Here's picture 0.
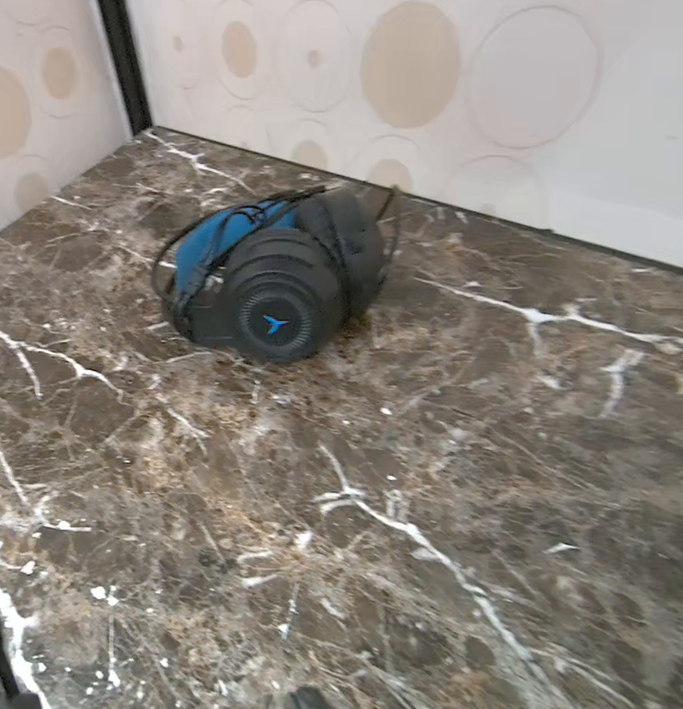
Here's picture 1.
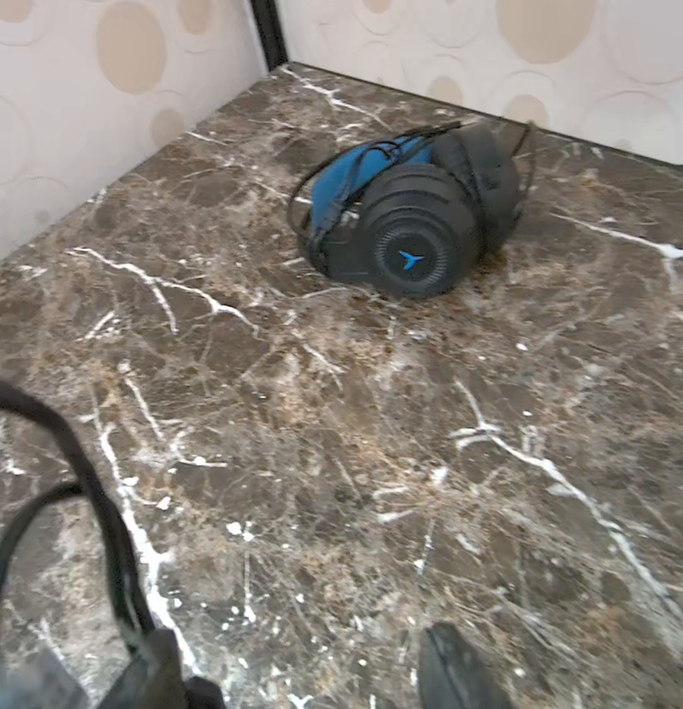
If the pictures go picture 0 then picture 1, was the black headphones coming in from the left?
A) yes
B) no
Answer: A) yes
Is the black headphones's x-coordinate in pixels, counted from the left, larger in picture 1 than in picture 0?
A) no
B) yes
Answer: B) yes
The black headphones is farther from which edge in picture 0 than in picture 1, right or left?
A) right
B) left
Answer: A) right
